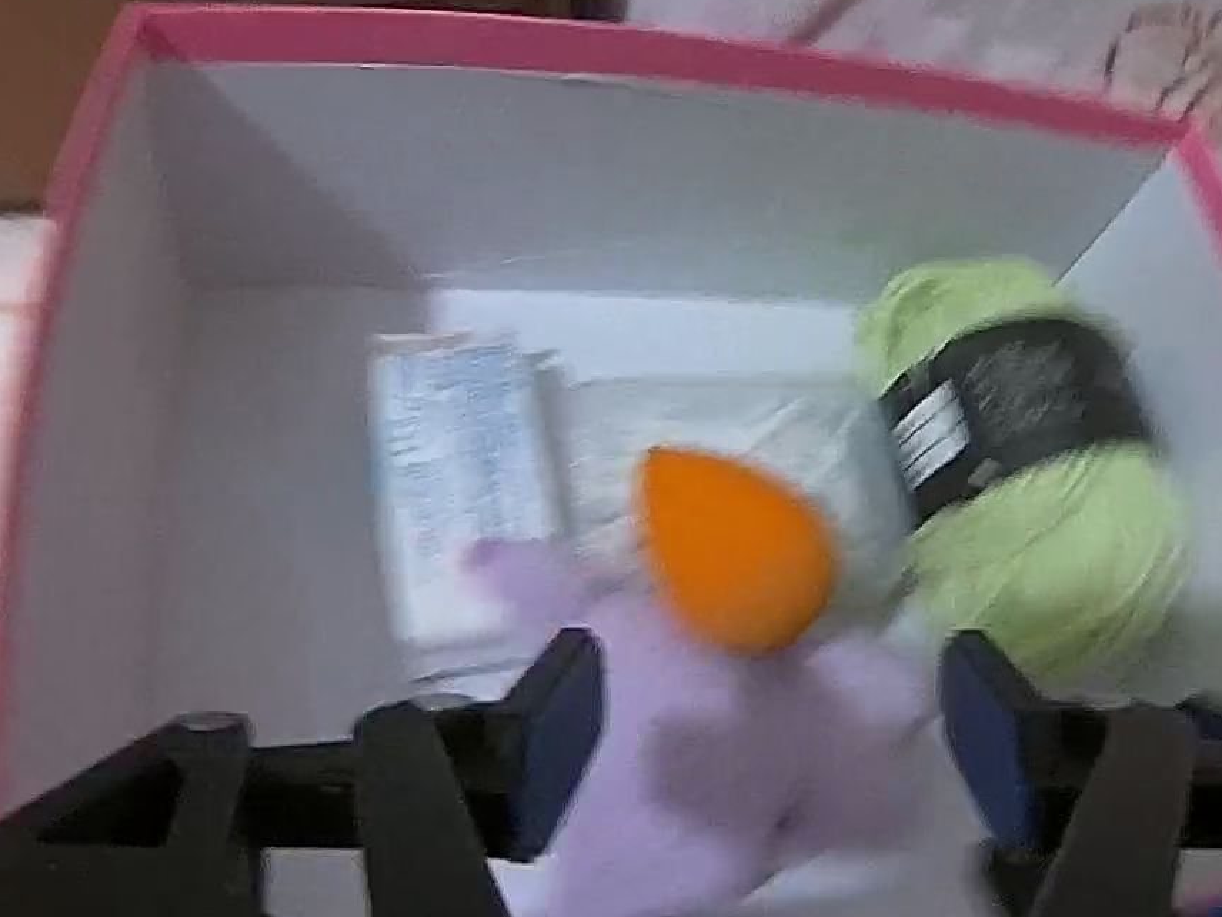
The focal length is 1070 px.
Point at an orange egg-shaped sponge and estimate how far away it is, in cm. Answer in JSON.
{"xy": [738, 560], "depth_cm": 23.5}
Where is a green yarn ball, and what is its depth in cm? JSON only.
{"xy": [1045, 480], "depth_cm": 26.1}
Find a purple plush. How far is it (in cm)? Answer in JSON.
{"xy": [710, 782], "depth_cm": 23.5}
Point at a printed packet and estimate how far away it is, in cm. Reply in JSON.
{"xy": [467, 453], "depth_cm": 26.8}
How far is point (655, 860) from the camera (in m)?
0.23
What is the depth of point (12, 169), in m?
0.26
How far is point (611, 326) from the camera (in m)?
0.32
